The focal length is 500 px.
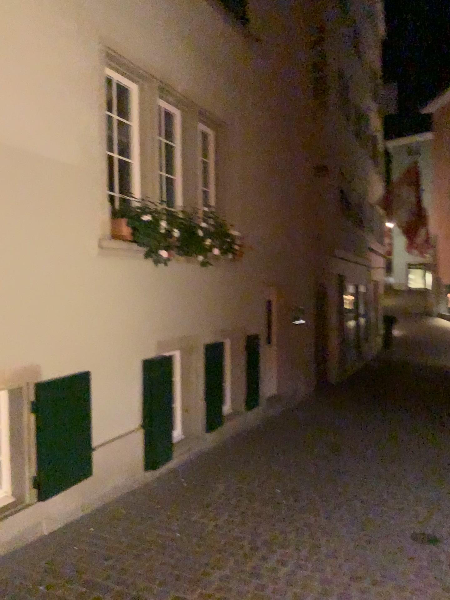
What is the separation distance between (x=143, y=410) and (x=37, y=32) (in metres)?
3.09

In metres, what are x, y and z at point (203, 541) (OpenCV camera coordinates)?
(-0.14, 1.72, 3.46)

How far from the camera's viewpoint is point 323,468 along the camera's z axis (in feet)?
16.2

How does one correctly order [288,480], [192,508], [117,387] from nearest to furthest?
1. [192,508]
2. [117,387]
3. [288,480]

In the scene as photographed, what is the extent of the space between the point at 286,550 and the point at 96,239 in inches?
106

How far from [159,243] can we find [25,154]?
4.62 feet

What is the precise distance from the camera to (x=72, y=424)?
12.1 feet

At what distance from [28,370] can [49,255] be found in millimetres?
816

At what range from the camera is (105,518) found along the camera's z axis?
380cm

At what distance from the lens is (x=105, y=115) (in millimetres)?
4148

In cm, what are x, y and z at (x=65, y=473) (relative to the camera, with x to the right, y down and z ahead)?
(-115, 131, 364)

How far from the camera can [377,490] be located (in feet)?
14.6

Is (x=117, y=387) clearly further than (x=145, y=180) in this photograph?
No

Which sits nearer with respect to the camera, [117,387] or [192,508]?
[192,508]

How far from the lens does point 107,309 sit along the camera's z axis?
4.16 metres

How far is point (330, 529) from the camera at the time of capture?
12.1ft

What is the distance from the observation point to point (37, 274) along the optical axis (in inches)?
137

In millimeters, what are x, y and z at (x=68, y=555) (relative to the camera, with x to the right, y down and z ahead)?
(-1009, 1695, 3234)

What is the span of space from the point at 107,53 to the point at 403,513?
4.44 metres

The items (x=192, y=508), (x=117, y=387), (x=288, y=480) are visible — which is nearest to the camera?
(x=192, y=508)

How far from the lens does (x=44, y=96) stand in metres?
3.50

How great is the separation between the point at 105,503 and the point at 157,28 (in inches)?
175
